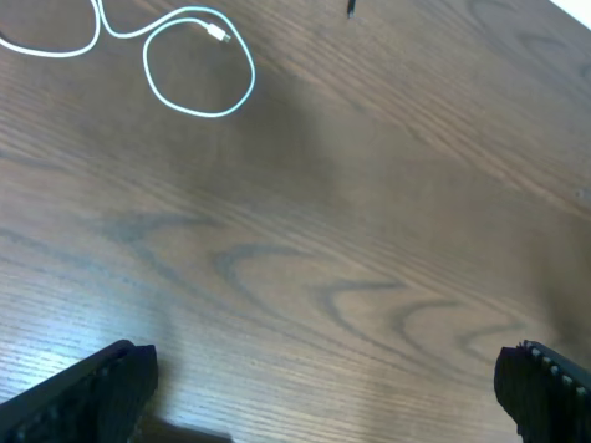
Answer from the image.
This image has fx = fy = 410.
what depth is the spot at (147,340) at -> 37.1 cm.
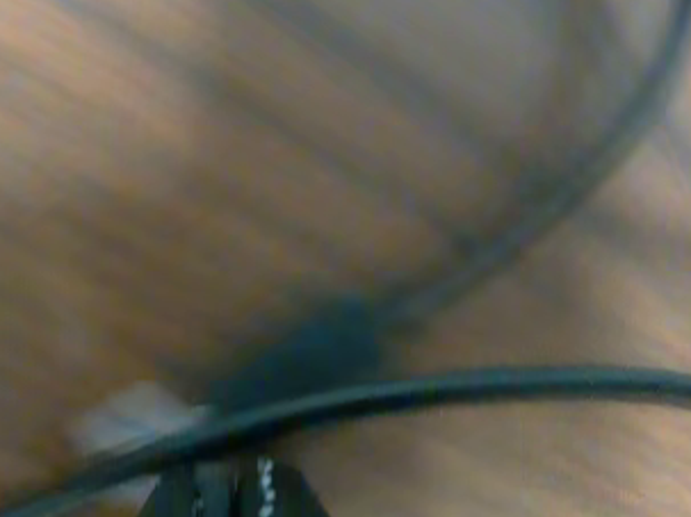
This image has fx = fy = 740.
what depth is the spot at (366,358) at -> 11.6 cm.
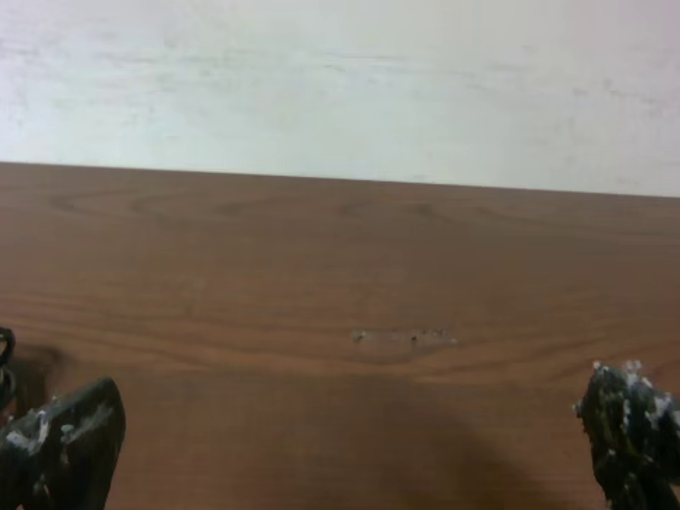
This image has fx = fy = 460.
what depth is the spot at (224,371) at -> 31.9 cm.
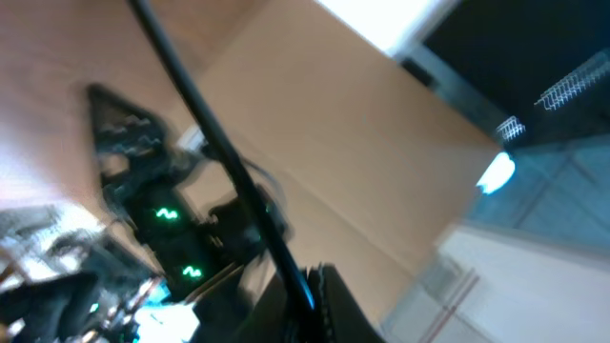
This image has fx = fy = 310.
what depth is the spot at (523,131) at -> 83.4 cm.
